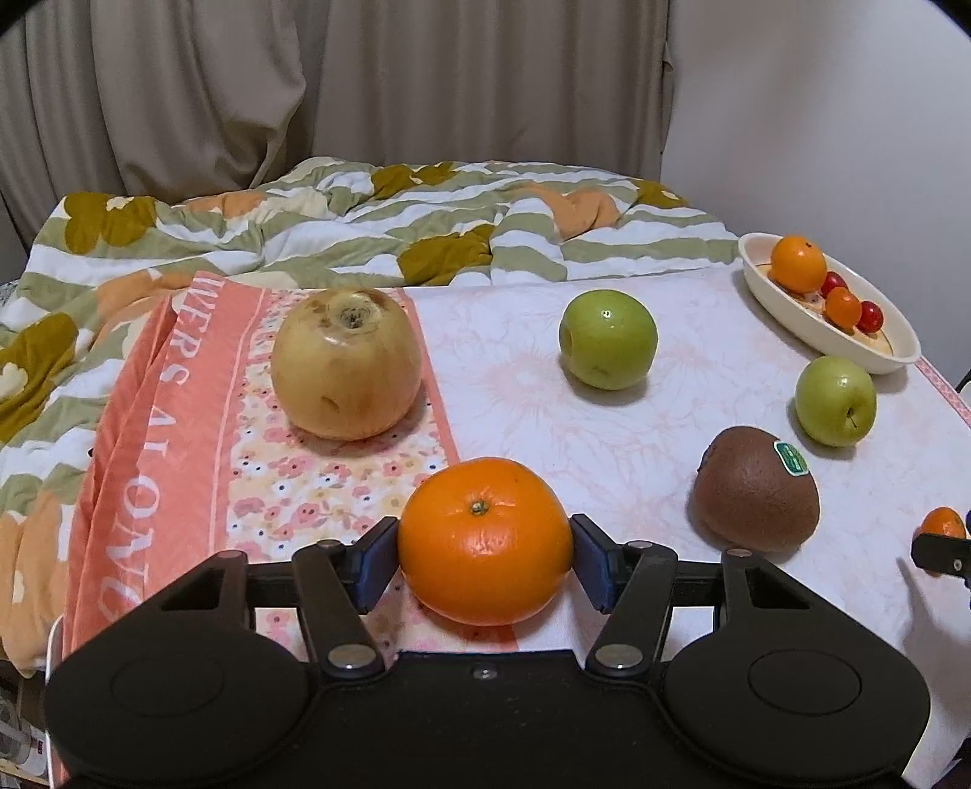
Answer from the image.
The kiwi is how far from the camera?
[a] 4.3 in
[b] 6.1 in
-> b
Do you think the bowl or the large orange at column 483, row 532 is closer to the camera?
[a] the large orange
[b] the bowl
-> a
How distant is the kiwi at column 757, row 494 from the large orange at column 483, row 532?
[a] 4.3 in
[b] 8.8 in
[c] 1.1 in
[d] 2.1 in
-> a
